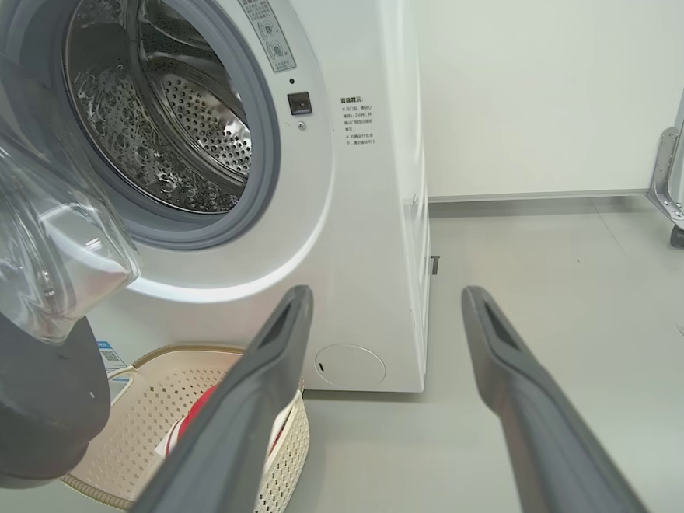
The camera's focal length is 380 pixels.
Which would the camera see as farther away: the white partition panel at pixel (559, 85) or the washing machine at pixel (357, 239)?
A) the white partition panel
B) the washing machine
A
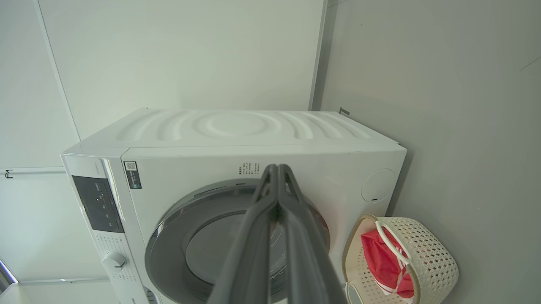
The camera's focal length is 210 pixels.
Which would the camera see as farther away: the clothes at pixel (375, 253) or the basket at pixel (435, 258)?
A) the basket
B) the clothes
B
